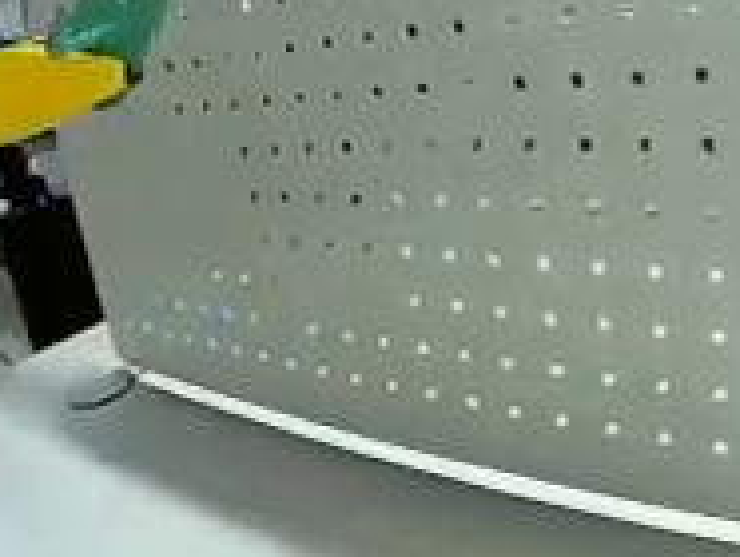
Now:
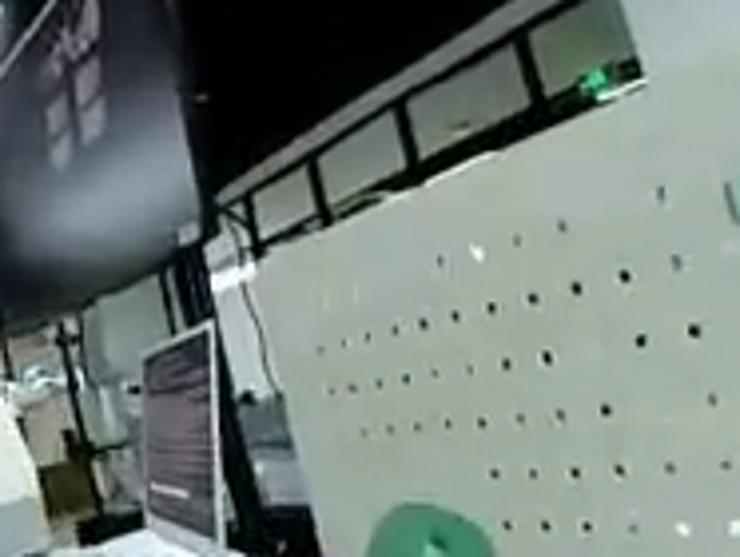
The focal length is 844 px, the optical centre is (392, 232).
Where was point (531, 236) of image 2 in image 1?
out of view
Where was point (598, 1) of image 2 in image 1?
out of view
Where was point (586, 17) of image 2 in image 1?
out of view
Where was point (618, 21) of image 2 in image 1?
out of view
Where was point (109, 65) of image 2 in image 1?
out of view
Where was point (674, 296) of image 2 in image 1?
out of view
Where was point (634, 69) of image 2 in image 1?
out of view
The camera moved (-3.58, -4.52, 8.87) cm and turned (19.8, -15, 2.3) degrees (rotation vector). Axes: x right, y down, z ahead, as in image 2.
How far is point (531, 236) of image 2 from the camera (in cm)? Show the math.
Same point in image 1: out of view, so can't triangulate
Estimated depth ≈ 35.5 cm
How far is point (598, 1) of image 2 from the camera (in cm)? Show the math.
Same point in image 1: out of view, so can't triangulate
Estimated depth ≈ 373.1 cm
